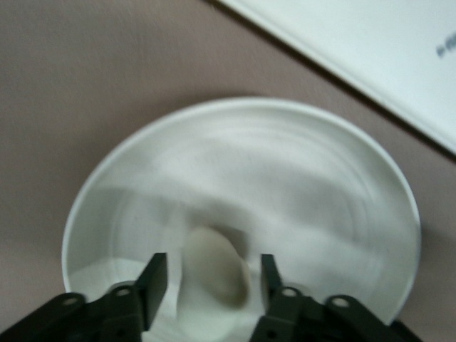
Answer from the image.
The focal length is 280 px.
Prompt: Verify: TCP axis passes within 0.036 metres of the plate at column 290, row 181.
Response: No

